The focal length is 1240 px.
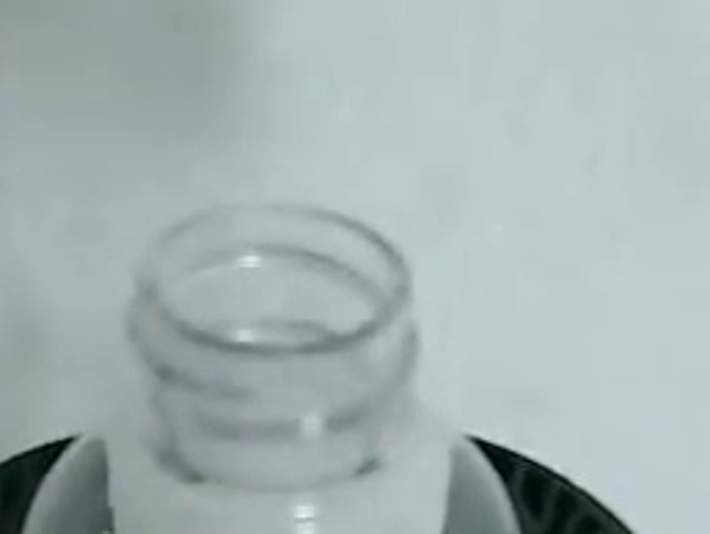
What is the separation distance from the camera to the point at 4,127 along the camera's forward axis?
17.0 cm

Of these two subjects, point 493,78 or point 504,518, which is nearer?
point 504,518

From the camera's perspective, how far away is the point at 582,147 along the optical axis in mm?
173

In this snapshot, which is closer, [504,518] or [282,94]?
[504,518]

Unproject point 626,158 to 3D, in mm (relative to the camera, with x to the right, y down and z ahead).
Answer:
(37, -15, 174)

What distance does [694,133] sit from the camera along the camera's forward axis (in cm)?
17.3

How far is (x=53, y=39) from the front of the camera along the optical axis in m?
0.17

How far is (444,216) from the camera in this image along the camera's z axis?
177 mm

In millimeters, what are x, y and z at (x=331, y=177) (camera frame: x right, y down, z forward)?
(-3, -12, 174)

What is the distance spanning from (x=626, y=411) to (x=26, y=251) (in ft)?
0.30

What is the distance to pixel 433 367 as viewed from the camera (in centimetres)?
18.6

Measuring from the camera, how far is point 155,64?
16.7 cm

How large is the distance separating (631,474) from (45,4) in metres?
0.11

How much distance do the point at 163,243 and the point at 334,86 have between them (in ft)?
0.11

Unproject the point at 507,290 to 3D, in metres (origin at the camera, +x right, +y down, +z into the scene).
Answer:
(0.022, 0.003, 0.181)

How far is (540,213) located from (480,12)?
3.0 centimetres

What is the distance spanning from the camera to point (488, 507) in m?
0.12

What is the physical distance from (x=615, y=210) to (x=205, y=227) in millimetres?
58

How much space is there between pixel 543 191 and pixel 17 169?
0.241ft

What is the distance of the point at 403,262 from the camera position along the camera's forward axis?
179 millimetres
